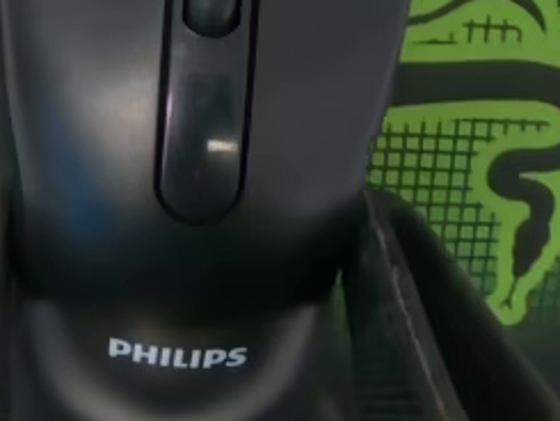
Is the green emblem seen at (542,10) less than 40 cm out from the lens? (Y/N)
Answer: Y.
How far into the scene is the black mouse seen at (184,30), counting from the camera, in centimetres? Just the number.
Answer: 9.1
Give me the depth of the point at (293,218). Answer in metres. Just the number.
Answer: 0.104
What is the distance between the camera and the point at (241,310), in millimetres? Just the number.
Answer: 107
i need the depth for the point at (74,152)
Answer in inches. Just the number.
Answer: 3.7
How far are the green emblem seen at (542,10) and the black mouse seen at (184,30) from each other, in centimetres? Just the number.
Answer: 9.7
